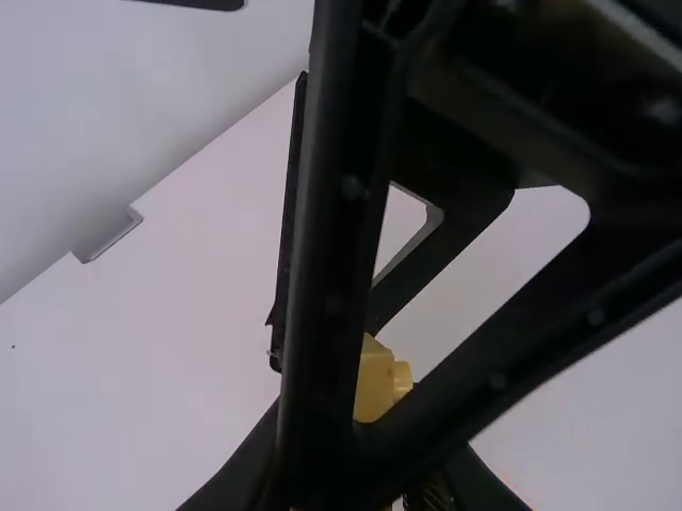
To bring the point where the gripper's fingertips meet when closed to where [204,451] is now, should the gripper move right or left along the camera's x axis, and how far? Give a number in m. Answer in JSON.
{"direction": "left", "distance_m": 0.093}

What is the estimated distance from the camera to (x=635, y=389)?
247mm

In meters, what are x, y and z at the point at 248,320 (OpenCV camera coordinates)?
(-0.076, 0.046, 0.311)

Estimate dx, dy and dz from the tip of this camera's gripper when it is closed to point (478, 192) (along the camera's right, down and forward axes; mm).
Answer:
(35, -53, 21)

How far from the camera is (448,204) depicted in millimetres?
115

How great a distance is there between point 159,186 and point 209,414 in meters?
0.246

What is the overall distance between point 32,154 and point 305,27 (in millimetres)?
319

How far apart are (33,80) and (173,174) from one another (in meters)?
0.132

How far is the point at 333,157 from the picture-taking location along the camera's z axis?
4.4 cm

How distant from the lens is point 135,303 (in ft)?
1.103

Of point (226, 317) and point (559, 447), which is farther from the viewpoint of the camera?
point (226, 317)

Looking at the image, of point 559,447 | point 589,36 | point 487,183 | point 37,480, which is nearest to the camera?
point 589,36

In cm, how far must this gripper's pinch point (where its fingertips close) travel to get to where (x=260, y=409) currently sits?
19.8

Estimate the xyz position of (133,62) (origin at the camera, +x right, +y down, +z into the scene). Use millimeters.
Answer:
(-195, -178, 371)

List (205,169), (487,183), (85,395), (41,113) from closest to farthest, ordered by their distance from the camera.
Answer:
(487,183), (85,395), (41,113), (205,169)

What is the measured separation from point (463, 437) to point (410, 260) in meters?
0.063

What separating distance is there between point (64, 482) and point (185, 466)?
8.1 centimetres

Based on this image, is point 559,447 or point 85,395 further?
point 85,395

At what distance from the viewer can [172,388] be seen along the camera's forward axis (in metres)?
0.290

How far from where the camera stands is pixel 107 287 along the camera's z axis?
35.1 cm

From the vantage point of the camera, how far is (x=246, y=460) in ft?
0.203

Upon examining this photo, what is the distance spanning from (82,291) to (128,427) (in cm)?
13.9

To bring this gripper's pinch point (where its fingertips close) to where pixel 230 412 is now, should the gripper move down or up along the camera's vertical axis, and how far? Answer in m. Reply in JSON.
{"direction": "down", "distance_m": 0.067}

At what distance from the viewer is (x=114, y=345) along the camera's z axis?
31.7cm

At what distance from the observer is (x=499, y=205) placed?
11.8 cm

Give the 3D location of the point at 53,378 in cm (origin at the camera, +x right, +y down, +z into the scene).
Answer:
(-22.2, 8.9, 30.8)

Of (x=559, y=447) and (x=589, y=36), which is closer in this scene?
(x=589, y=36)
